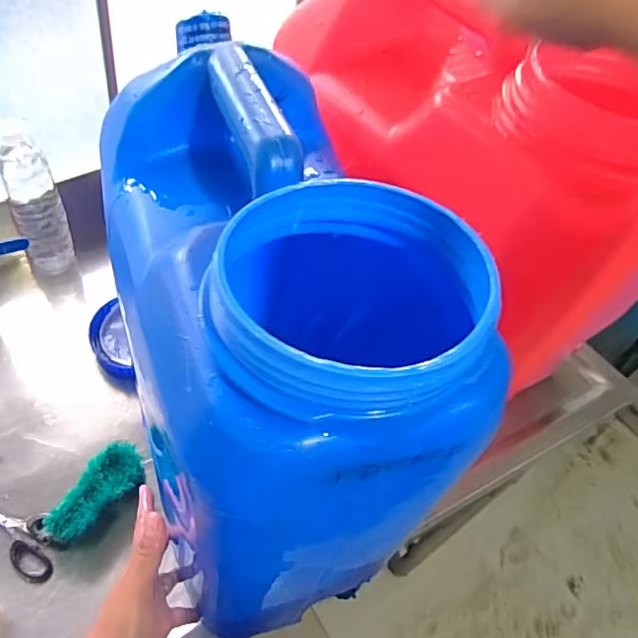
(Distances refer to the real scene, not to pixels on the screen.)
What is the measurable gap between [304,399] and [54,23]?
0.696m

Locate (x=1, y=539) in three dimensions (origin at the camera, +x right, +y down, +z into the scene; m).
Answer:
(-0.339, 0.235, 0.518)

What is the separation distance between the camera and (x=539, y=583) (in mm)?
1445

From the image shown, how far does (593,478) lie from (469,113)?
151.7 cm

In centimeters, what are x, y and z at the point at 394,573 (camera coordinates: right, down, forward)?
(16.2, 61.0, 133.6)

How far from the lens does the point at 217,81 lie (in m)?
0.330

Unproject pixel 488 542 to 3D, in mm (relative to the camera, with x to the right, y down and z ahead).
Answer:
(403, 573, 1475)

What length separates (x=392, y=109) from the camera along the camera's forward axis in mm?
481

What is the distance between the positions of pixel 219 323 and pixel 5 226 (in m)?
0.645

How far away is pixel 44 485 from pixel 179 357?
0.429m

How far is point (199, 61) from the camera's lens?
34.0 centimetres

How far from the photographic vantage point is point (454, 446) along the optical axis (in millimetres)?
265

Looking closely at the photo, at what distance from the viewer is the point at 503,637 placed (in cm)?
134.7

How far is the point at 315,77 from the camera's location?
18.59 inches

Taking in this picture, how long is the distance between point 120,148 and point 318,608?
3.898ft

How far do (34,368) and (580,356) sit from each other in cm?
76.0

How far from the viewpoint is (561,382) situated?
78.5 centimetres

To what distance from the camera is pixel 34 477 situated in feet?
1.865
